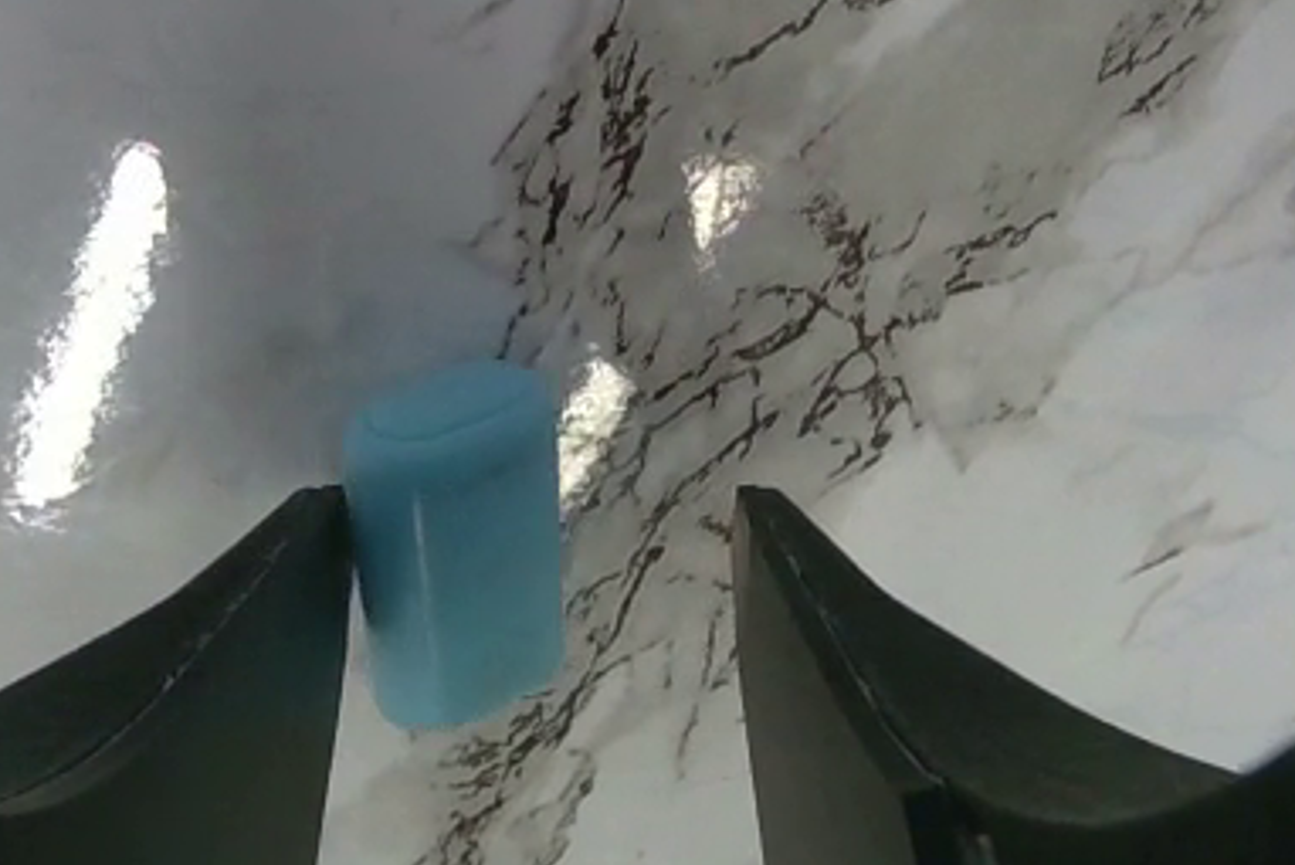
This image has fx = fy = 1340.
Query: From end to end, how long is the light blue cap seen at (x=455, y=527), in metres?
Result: Around 0.040 m.
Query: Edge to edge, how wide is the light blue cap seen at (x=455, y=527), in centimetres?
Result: Around 2.2 cm.
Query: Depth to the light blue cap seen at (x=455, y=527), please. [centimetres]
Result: Around 13.8 cm.
